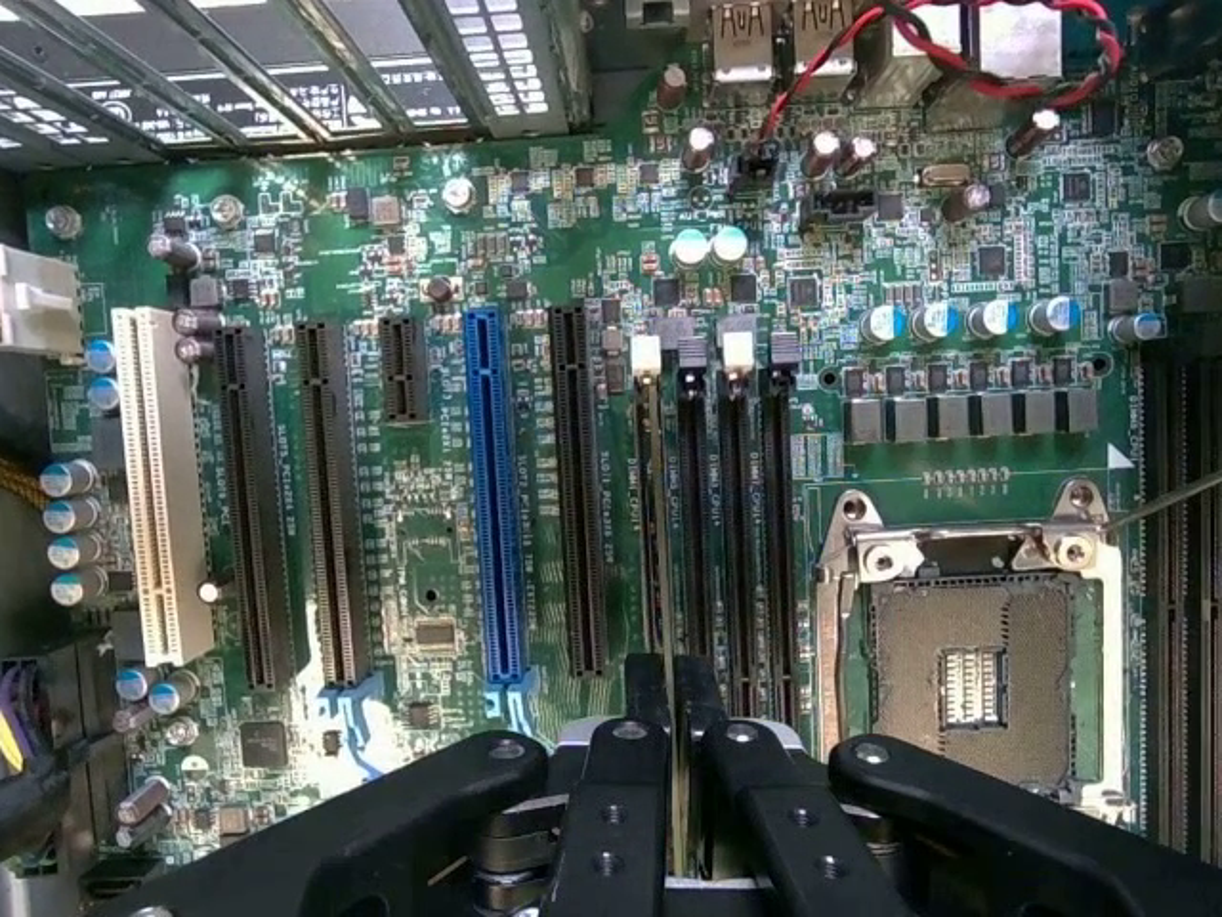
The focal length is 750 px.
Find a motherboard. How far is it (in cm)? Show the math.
Position in the image: (451, 428)
Endpoints: (95, 467), (1143, 431)
Apparent span = √((1143 − 95)² + (467 − 431)²) = 1049 px
Physical span ≈ 26.5 cm
Depth = focal length × physical span / apparent span = 750 × 26.5 / 1049 = 18.9 cm
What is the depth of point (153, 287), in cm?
19.0
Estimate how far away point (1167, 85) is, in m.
0.181
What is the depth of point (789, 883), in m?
0.073
